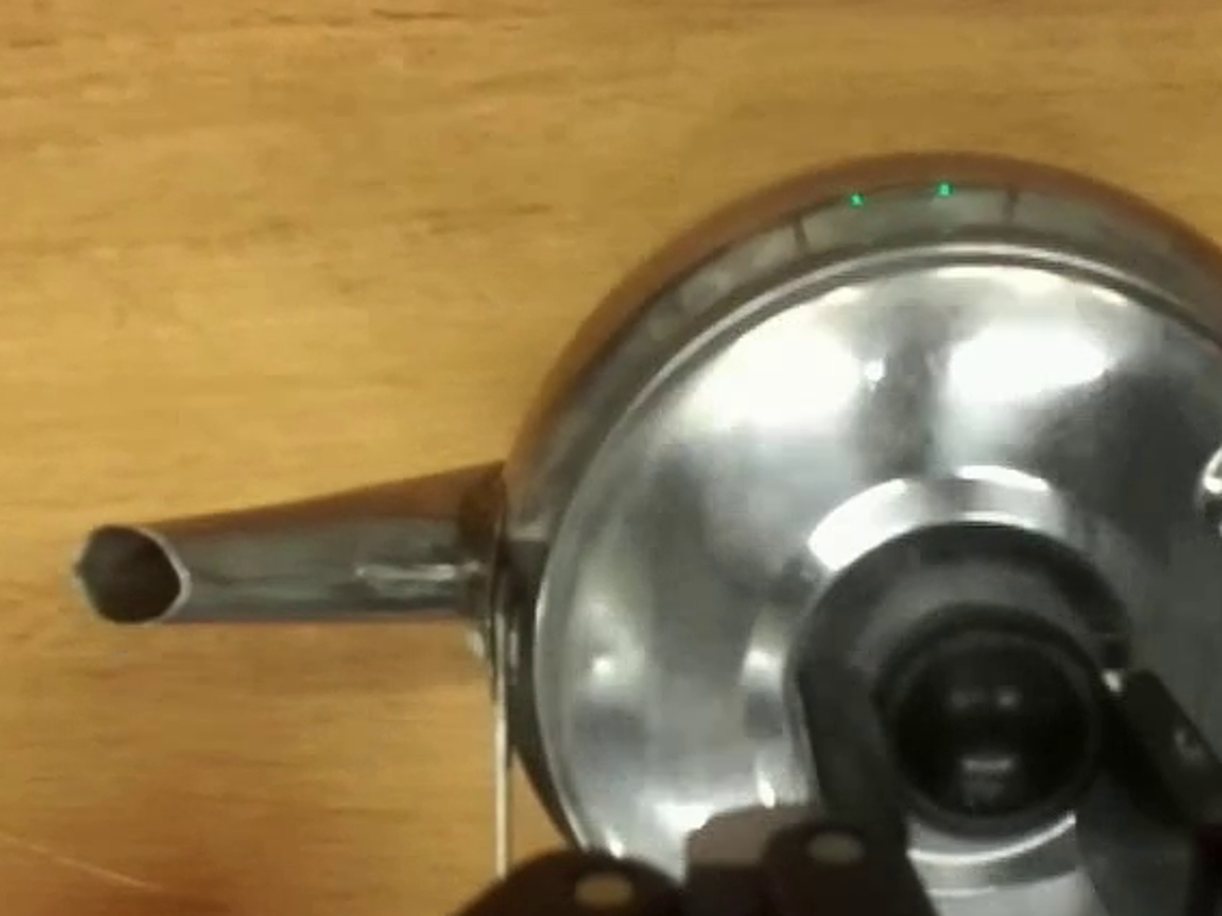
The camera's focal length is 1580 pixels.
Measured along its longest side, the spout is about 4.7 cm.
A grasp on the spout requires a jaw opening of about 1.4 cm.
